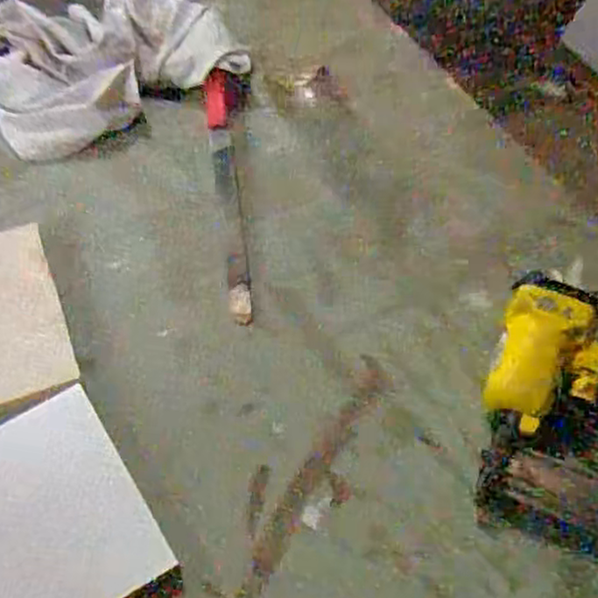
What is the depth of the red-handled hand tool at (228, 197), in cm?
62.9
